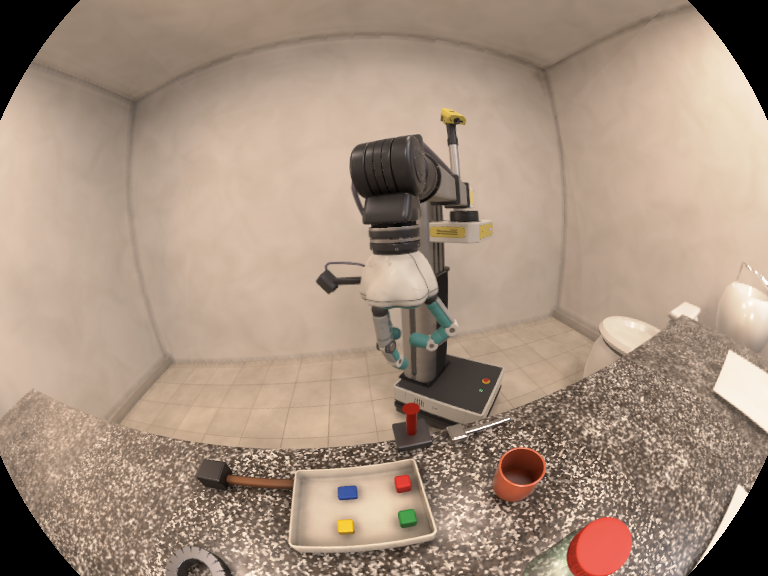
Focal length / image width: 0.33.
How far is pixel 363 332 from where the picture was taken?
2256 mm

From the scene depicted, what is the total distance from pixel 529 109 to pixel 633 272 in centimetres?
188.3

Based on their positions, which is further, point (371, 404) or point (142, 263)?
point (142, 263)

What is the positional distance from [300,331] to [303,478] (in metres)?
1.977

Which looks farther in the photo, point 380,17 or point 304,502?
point 380,17

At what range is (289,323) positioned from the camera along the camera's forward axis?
213.3 cm

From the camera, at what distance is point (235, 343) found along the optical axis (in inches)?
83.07

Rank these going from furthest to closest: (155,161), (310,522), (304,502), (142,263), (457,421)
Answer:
(142,263) → (155,161) → (457,421) → (304,502) → (310,522)

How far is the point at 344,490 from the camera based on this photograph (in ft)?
0.901

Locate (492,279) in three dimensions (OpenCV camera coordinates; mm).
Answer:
(1053, -82, 2296)

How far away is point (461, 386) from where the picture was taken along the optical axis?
134.6cm

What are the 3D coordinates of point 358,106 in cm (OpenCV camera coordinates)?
(-20.9, -149.1, 169.6)

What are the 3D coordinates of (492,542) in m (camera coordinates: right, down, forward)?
(0.135, 0.316, 0.177)

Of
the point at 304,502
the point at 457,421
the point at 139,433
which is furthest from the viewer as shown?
the point at 457,421

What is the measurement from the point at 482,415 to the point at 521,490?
40.25 inches

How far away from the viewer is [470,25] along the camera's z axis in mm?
1252

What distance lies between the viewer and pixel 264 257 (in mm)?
1942

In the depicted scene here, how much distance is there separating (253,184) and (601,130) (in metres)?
3.167

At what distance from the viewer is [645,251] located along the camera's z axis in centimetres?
126.5

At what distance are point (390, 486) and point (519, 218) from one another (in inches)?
97.83

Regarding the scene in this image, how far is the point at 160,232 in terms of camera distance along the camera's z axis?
1695 mm

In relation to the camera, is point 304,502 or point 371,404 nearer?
point 304,502

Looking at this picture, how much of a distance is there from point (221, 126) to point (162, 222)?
1.043 meters
